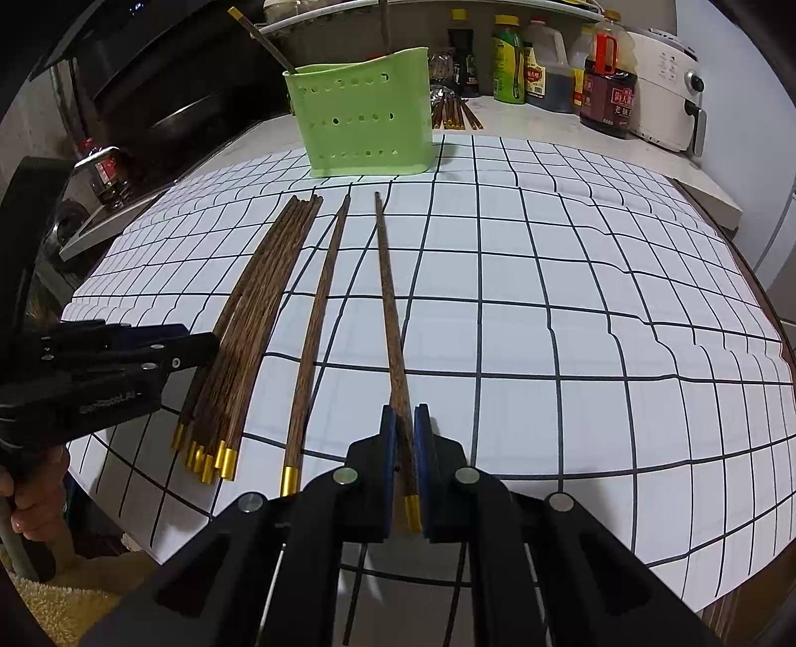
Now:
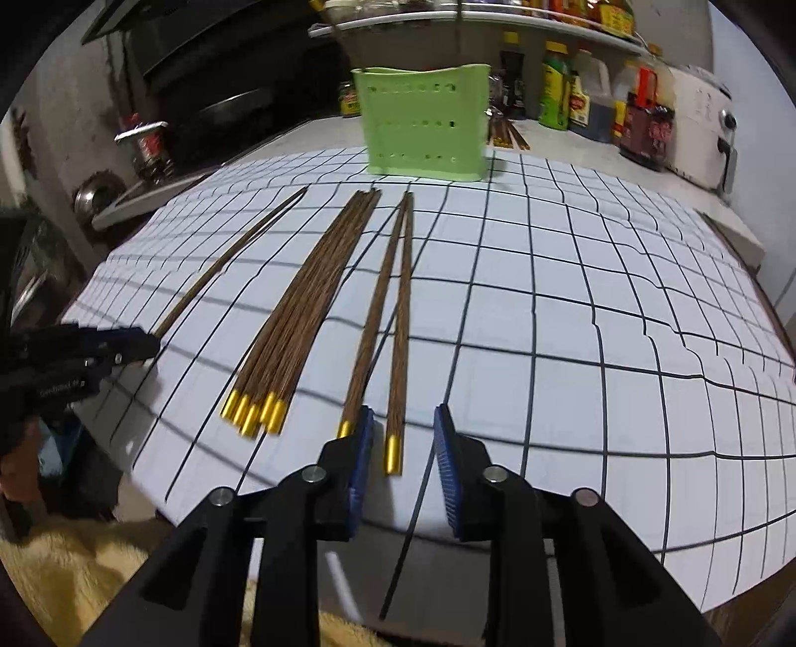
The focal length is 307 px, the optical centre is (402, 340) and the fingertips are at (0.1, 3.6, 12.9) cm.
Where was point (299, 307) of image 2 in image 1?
[240, 343]
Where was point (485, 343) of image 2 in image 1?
[424, 366]
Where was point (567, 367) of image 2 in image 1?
[517, 384]
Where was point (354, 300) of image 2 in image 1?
[292, 330]
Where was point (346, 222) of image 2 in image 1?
[285, 239]
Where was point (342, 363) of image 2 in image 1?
[282, 402]
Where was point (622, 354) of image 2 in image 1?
[581, 361]
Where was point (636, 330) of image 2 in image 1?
[599, 329]
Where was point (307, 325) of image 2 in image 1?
[248, 363]
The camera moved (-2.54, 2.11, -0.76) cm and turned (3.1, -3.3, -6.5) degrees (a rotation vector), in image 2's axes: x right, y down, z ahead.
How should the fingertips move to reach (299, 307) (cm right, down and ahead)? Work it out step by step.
In image 1: (240, 343)
Lens distortion: too large to triangulate
Depth by eye ≈ 18.0 cm
Right of the camera ≈ -6.3 cm
Down from the camera ≈ -2.0 cm
From the fingertips = (right, down, depth) − fingertips = (-6.3, -2.0, 18.0) − (0.1, 3.6, 12.9) = (-6.4, -5.6, 5.1) cm
Is that point where the fingertips would close? no
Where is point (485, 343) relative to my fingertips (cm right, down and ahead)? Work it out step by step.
In image 1: (424, 366)
Lens distortion: small
Corrected for the turn = (424, 366) rotated by (-3.1, 3.3, 6.5) degrees = (438, 386)
Parallax in x = 438 − 485 = -47 px
Pixels from centre = 438 − 402 = 36 px
Depth = (focal length × move right − pixels from centre × move ahead) / parallax = (307 × (-2.54) − 36 × (-0.76)) / (-47) = (-779.78 − (-27.36)) / (-47) = -752.42 / (-47) = 16.0 cm
Right of the camera ≈ 4.5 cm
Down from the camera ≈ 0.2 cm
From the fingertips = (right, down, depth) − fingertips = (4.5, 0.2, 16.0) − (0.1, 3.6, 12.9) = (4.4, -3.4, 3.1) cm
Is that point where the fingertips would close? no
